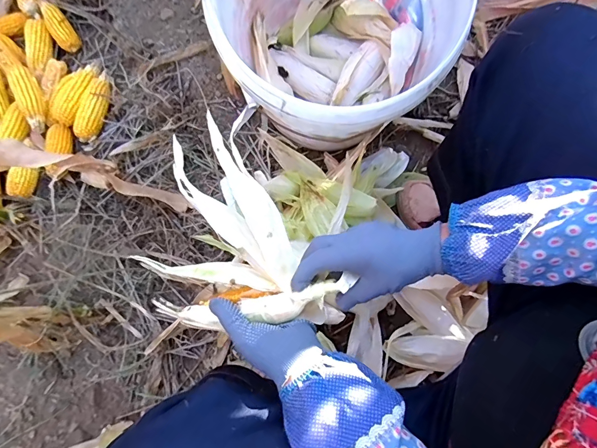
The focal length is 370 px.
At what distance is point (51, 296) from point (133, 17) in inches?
24.95

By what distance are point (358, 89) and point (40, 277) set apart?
75.8cm

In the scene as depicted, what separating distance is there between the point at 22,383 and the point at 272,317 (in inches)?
25.67

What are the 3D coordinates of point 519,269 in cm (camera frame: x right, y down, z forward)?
(19.8, 4.0, 31.5)

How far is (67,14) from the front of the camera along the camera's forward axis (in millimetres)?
919

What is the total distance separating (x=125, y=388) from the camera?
77.3 centimetres

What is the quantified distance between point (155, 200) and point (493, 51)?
668 mm

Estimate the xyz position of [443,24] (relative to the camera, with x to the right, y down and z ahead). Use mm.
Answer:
(198, -271, 487)

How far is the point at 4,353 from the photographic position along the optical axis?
0.76 metres

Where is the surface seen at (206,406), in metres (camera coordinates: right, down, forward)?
(-0.082, 0.166, 0.343)

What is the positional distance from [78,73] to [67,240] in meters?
0.38

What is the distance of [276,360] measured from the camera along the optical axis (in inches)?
14.21

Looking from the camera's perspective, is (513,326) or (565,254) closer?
(565,254)

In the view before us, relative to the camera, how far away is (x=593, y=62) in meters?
0.30

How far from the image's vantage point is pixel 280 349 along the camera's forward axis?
0.37m

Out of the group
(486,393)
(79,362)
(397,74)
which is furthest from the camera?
(79,362)

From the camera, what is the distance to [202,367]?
2.452 ft

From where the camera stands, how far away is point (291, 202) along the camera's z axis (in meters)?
0.65

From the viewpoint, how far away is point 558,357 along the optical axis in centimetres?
30.5

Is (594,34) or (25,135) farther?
(25,135)

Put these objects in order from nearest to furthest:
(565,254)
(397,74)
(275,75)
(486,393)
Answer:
(565,254), (486,393), (397,74), (275,75)

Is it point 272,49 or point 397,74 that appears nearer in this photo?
point 397,74

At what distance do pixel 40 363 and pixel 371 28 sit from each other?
2.930 feet
